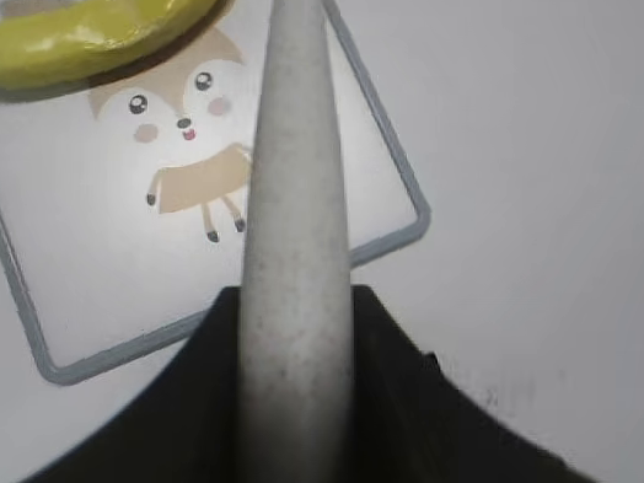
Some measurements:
- Would you say the spot at pixel (64, 130) or the spot at pixel (251, 416) is farther from the camera?
= spot at pixel (64, 130)
- How far away from the viewer does the spot at pixel (444, 285) sit, in metres? A rough figure will do. Number only.
= 0.35
- Need to know how much deeper the spot at pixel (627, 127) is than the spot at pixel (312, 143). (in metres) A rough figure will do. Number only.
= 0.25
- How long would a straight line from the spot at pixel (251, 416) to the spot at pixel (64, 130) be, in metres? A rough figure will do. Number only.
= 0.28
- camera to the spot at pixel (393, 414) distance pls
(in metres) A rough figure will do. Number only.
= 0.08
- In the actual world, the spot at pixel (312, 143) is how far from the spot at pixel (393, 414), in metres? A rough figure will do. Number only.
= 0.05
